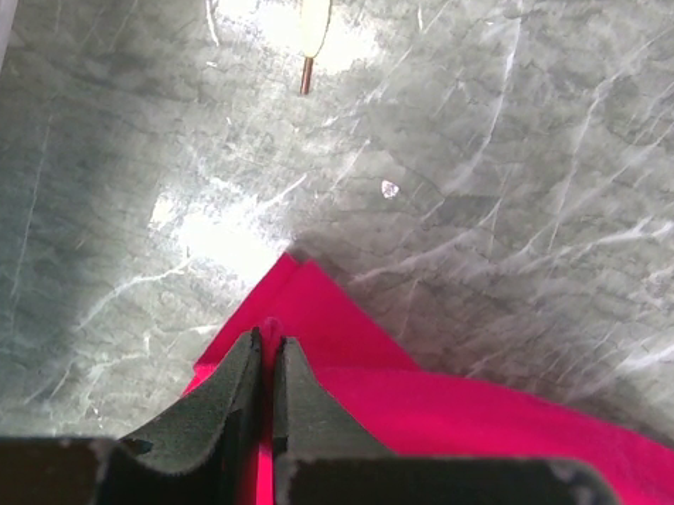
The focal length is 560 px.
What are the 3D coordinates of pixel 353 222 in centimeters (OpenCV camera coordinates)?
(0.6, -1.2, 22.9)

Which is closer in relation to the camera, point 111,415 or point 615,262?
point 615,262

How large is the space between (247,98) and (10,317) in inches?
6.16

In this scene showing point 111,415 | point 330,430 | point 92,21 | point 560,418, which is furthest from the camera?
point 111,415

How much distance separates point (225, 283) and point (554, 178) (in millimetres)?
139

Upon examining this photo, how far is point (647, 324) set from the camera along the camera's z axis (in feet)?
0.76

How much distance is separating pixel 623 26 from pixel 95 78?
197mm

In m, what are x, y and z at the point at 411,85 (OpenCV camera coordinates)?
(0.027, -0.062, 0.213)

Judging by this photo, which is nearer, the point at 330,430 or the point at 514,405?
the point at 330,430

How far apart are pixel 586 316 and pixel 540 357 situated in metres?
0.03

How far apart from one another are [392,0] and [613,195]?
0.11 m

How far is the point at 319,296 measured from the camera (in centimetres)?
23.5

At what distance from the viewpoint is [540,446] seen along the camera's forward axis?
0.721 ft

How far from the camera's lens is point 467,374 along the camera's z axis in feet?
0.80

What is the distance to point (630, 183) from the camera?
8.57 inches

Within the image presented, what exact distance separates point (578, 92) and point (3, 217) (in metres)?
0.24

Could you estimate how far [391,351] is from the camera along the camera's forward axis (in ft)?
0.78

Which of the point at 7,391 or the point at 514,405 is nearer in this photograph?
the point at 514,405

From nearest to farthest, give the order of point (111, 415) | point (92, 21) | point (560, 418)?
1. point (92, 21)
2. point (560, 418)
3. point (111, 415)

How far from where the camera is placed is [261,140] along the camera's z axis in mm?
222

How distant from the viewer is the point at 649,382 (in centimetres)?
23.9

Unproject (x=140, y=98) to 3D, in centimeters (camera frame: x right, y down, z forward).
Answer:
(-7.9, -6.2, 22.1)

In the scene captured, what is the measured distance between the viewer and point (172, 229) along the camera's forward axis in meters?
0.23
